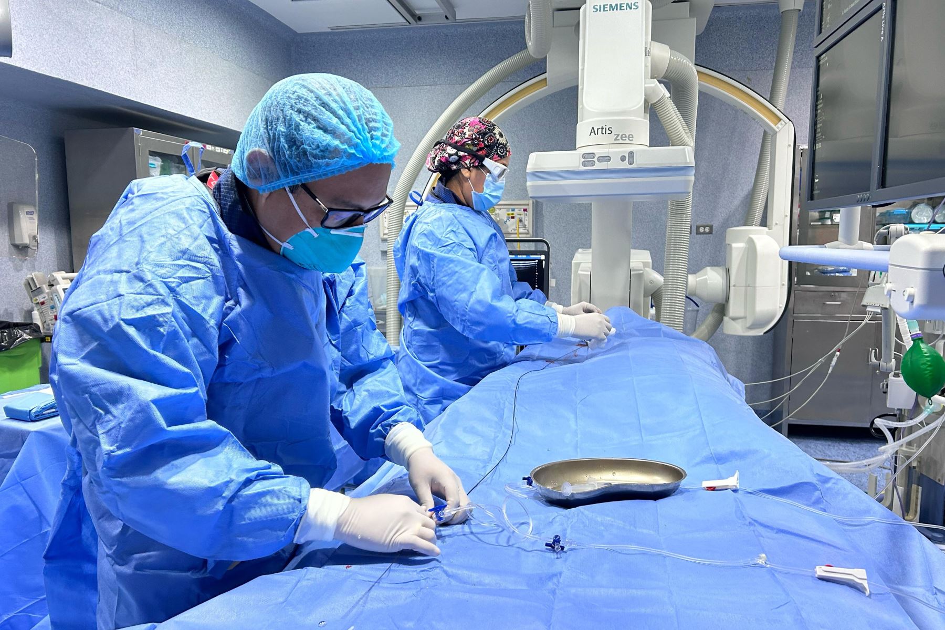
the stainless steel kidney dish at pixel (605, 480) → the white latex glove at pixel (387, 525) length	0.45 m.
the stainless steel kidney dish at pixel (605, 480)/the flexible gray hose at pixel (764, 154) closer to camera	The stainless steel kidney dish.
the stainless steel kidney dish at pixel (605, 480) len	0.25 m.
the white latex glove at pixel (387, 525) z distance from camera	1.14 m.
